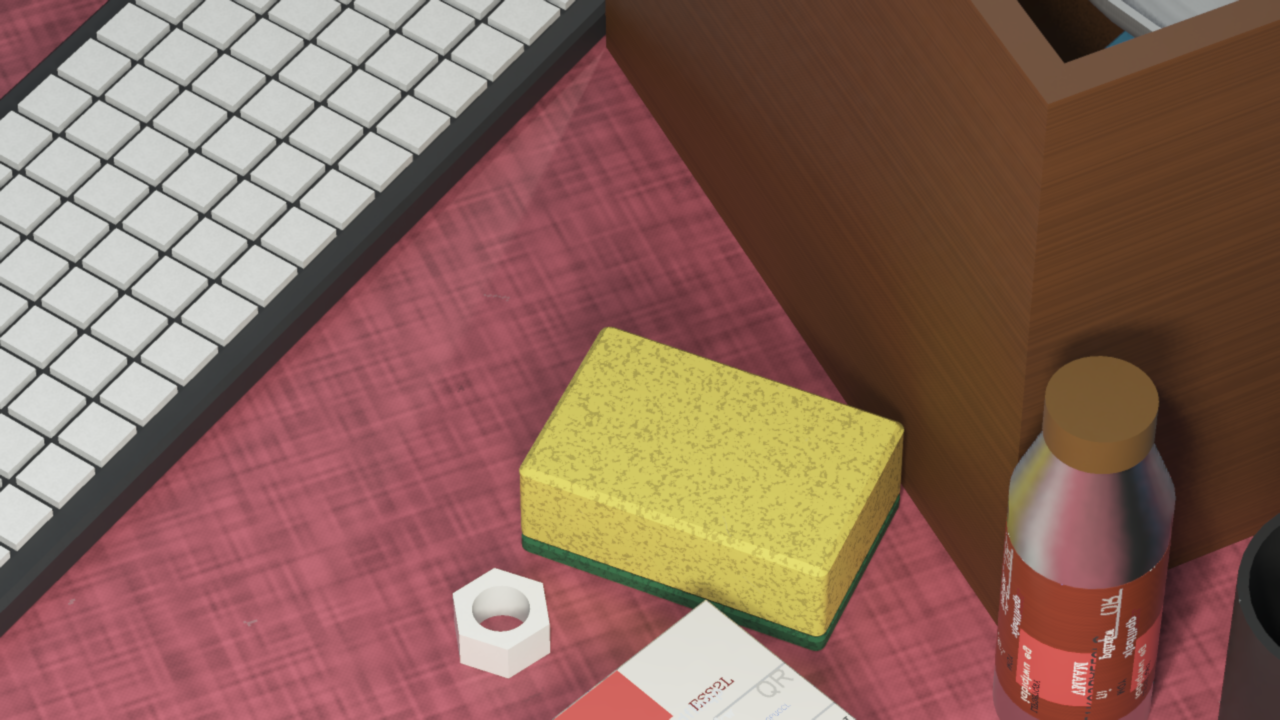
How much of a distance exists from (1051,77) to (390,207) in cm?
30.9

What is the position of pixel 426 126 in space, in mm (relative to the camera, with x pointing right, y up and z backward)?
(-65, 71, -1609)

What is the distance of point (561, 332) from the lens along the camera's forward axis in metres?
1.577

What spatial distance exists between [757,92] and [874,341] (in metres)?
0.082

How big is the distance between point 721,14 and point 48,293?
0.217 meters

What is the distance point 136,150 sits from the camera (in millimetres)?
1602

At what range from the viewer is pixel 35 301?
1.566 meters

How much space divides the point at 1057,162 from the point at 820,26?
135mm

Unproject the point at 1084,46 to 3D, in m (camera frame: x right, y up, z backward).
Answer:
(0.139, 0.098, -1.650)

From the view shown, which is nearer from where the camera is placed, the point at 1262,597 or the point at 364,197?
the point at 1262,597

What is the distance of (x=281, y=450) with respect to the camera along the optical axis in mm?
1547

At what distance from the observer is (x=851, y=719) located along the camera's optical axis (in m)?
1.448

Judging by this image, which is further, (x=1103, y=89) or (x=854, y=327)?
(x=854, y=327)

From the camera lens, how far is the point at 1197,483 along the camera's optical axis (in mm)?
1492

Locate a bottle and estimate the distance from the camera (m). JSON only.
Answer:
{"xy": [1085, 552], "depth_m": 1.404}

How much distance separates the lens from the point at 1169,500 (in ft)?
4.636

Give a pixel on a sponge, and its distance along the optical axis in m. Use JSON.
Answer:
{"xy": [711, 487], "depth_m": 1.490}

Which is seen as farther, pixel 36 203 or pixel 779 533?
pixel 36 203

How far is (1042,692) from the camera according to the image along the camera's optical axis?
4.771 feet
